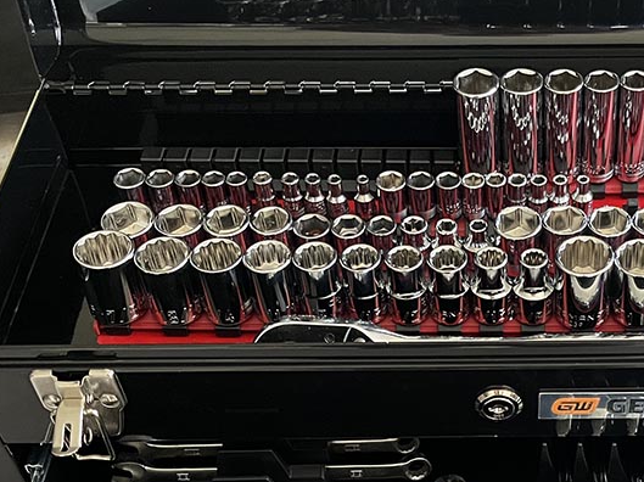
Prompt: Depth to the chrome latch located at (82, 412), please.
Response: 26.5 in

Prompt: is the chrome latch located at (82, 412) thinner than 1 in across
(Y/N)
Response: N

Prompt: i need the depth for the socket set row located at (482, 258)
Response: 29.2 in

